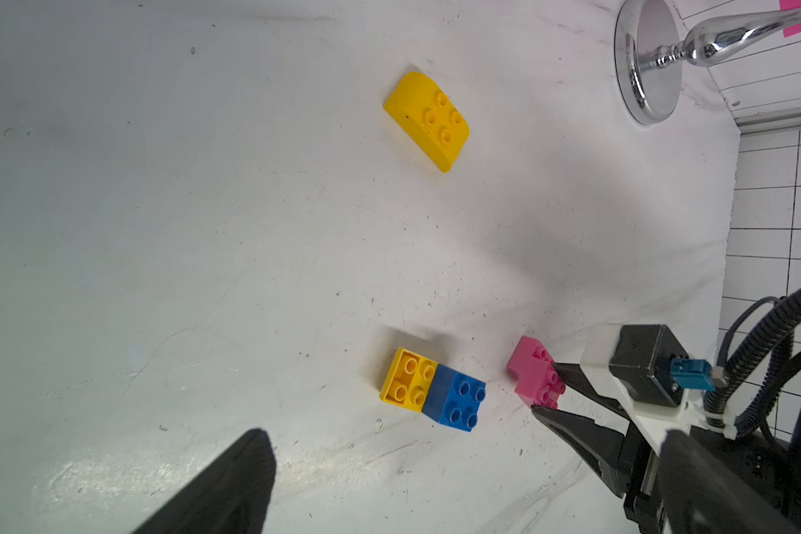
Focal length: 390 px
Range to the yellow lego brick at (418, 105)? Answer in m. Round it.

It's about 0.26 meters away.

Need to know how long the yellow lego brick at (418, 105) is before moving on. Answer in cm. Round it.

About 6 centimeters.

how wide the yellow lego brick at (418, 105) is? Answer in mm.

36 millimeters

